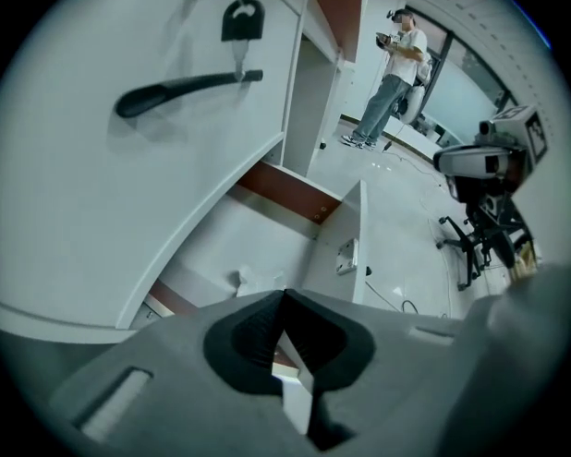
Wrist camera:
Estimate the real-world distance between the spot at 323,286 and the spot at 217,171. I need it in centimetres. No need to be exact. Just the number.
19
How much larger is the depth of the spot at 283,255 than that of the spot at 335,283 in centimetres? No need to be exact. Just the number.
13
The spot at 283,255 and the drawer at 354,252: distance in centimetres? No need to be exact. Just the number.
17
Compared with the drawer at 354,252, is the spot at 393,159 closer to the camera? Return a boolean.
false
